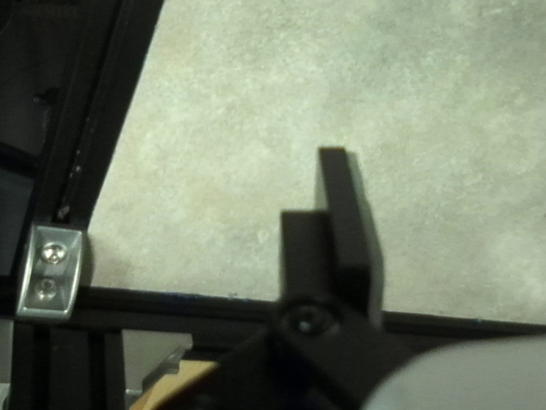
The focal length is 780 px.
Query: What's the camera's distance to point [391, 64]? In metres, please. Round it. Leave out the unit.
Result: 0.26
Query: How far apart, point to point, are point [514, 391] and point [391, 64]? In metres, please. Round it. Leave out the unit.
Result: 0.20
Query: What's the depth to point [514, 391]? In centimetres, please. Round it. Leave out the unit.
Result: 8
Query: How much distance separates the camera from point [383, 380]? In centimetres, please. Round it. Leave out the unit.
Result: 8
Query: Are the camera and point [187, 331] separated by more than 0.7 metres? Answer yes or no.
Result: No.
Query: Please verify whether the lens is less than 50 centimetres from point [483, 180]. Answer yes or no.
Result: Yes.
